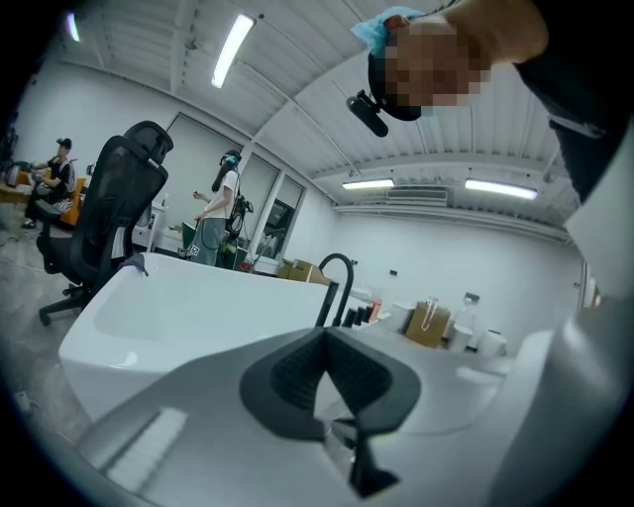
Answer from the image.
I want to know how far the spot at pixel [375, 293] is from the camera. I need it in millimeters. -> 3324 mm
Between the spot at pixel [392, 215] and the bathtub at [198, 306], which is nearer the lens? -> the bathtub at [198, 306]
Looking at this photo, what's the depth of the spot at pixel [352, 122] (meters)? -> 1.750 m
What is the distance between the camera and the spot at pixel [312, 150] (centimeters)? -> 265.0 cm
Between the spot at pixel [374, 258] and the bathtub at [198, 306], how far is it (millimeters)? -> 3659 mm
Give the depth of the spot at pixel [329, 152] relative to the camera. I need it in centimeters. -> 258.0 cm
